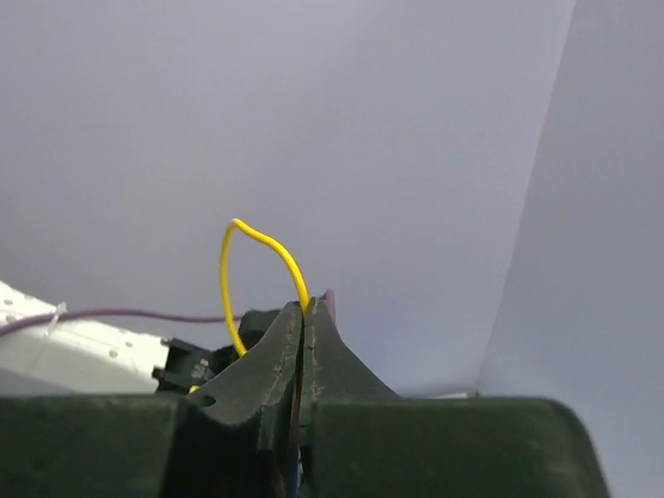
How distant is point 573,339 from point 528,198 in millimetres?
255

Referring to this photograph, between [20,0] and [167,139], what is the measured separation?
216 millimetres

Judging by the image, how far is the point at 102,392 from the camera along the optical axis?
1.327 ft

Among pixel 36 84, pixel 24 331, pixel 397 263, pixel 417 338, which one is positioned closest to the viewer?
pixel 24 331

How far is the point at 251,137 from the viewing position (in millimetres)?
664

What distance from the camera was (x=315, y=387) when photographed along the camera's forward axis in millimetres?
80

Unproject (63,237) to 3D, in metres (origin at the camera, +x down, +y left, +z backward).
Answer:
(-0.017, 0.373, -0.645)

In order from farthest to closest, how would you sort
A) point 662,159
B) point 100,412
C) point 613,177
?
point 613,177 > point 662,159 > point 100,412

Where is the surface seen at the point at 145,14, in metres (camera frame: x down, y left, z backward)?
(-0.285, 0.227, -0.566)

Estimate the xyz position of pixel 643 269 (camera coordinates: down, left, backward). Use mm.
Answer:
(28, -425, -645)

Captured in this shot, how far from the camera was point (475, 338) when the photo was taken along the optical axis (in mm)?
954

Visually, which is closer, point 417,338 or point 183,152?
point 183,152

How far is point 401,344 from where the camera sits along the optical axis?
2.966 feet

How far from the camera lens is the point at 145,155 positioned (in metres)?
0.632

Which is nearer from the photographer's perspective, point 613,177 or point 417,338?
point 613,177

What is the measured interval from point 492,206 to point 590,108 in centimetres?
21.2

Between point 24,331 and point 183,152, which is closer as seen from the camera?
point 24,331

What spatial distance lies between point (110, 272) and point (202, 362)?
0.311 metres

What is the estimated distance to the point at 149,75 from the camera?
594 mm

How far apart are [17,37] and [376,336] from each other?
696 mm

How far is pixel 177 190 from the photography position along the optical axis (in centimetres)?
66.4

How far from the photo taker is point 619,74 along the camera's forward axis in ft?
2.183

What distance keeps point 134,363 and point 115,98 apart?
1.185ft
